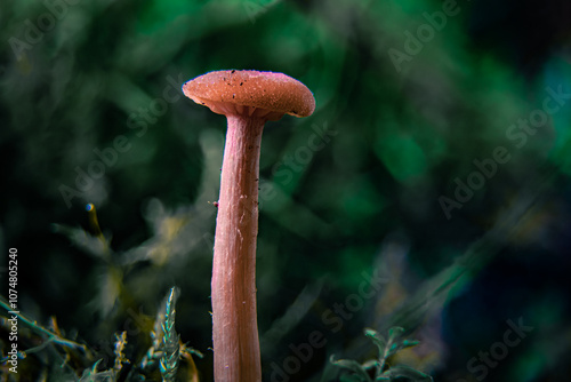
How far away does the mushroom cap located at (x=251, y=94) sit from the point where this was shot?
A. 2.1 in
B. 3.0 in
B. 3.0 in
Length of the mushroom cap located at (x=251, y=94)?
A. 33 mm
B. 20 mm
B. 20 mm
